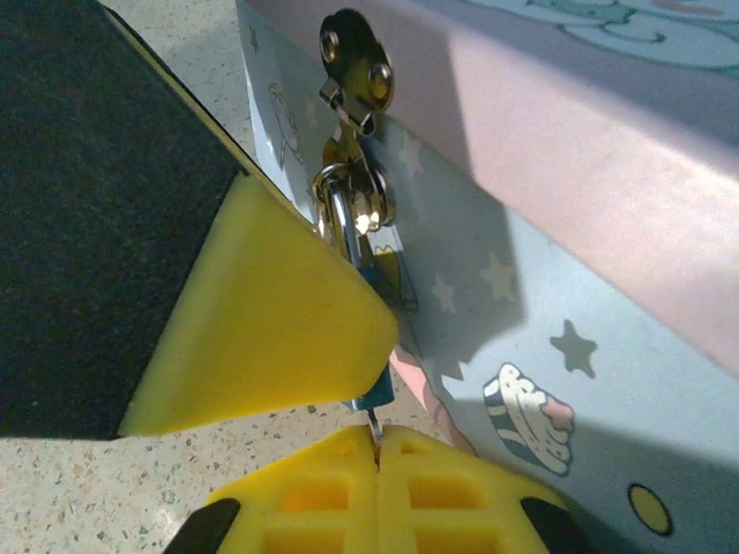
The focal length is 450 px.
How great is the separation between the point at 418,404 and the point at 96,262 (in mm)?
133

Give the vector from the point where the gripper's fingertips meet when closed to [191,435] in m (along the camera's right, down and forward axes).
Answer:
(-0.073, 0.027, 0.086)

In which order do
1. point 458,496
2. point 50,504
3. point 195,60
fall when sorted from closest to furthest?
point 458,496 < point 50,504 < point 195,60

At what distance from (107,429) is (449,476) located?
0.049 metres

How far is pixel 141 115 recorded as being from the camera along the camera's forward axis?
0.148ft

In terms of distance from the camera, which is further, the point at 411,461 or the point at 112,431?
the point at 411,461

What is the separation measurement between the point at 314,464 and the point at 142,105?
0.057 metres

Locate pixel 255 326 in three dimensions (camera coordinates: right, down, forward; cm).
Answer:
(-1.4, 0.5, 5.5)

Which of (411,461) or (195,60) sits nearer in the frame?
(411,461)

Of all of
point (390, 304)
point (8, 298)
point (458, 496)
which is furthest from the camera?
point (390, 304)

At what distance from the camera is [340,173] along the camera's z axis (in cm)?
8.7

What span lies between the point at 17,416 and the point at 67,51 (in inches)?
1.51

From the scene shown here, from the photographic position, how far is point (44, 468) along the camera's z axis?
18.7 cm

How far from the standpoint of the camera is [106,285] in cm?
4.7

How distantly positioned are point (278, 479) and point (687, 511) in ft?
0.173

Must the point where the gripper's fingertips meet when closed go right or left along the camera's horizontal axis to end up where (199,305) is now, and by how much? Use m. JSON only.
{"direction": "left", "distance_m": 0.020}

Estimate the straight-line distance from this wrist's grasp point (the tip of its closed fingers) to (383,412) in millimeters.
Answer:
73

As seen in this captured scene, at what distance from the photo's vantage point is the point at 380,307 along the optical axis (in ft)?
0.232

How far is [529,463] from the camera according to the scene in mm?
72

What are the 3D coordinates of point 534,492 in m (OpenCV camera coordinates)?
(0.023, 0.030, 0.065)

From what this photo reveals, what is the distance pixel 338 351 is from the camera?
0.068m

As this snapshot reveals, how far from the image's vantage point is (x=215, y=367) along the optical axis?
54 millimetres

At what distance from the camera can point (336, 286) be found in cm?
6.2

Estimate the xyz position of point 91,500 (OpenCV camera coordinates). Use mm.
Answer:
(-109, 86, 175)

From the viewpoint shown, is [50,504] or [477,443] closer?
[477,443]

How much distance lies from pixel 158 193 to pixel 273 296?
0.056ft

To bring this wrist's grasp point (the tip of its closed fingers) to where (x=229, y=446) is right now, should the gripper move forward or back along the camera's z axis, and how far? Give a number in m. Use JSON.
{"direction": "forward", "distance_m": 0.080}
